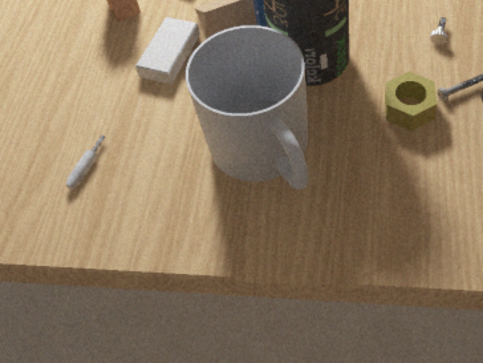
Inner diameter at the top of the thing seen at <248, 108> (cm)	8
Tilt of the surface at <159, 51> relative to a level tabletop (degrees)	0
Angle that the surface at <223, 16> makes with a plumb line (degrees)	0
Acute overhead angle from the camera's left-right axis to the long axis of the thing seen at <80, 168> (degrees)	66
